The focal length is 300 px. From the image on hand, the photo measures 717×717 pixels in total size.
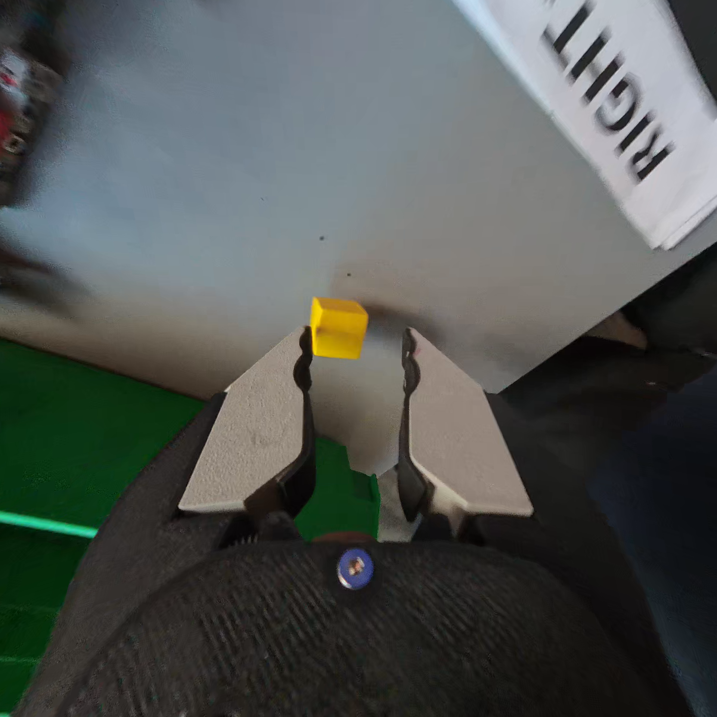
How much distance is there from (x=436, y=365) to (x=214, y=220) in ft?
0.454

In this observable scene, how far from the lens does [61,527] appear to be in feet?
0.353

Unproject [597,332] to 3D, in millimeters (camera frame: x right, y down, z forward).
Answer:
(242, -26, 305)

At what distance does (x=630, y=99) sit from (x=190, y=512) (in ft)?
0.800

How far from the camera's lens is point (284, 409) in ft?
0.285

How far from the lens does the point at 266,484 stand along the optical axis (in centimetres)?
6.6

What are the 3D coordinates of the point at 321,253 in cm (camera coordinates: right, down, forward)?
(-2.1, -5.9, 16.9)

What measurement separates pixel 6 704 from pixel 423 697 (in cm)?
32.6

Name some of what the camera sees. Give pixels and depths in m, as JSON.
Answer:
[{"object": "grey table", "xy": [271, 174], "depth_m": 0.151}, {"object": "small yellow cube", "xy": [338, 328], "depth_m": 0.149}]

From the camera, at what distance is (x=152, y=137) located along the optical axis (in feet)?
0.460

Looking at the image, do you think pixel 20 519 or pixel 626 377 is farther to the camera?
pixel 626 377

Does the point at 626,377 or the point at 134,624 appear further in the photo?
the point at 626,377

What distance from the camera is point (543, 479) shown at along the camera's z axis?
0.224 ft

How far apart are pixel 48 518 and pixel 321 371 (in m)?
0.139

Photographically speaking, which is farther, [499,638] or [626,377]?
[626,377]

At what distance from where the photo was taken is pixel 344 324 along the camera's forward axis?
0.487 feet

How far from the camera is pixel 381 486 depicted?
1366mm

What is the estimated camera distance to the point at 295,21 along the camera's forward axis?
0.126 meters
